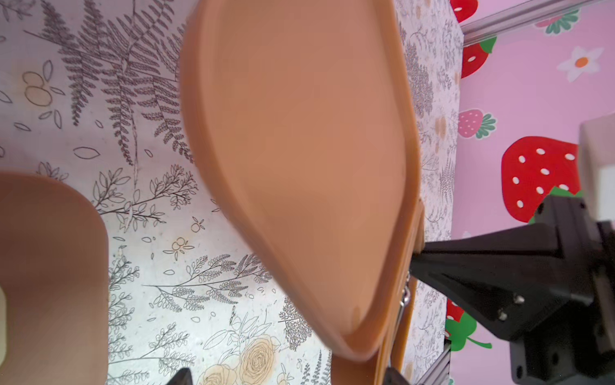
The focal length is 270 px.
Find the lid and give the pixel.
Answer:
(298, 157)

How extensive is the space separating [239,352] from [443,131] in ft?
1.781

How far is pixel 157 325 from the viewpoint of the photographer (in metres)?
0.150

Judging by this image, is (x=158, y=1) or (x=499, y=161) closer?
(x=158, y=1)

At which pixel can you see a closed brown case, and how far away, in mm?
(49,265), 97 mm

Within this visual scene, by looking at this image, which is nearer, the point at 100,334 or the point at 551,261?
the point at 100,334

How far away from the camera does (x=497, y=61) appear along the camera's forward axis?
2.234 feet

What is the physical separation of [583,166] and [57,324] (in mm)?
228

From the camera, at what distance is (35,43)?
117mm

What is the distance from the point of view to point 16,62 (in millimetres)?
113

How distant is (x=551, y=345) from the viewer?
0.446 ft

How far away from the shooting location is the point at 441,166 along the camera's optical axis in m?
0.565

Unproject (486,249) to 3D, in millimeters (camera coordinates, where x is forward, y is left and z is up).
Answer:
(162, -102, -32)

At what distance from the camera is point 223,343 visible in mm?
183

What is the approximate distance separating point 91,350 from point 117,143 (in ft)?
0.300

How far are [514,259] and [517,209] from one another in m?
0.604

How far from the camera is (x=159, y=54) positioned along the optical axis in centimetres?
15.7

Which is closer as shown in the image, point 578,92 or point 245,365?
point 245,365

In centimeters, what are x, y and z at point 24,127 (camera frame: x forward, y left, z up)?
(11.1, 11.9, 2.6)
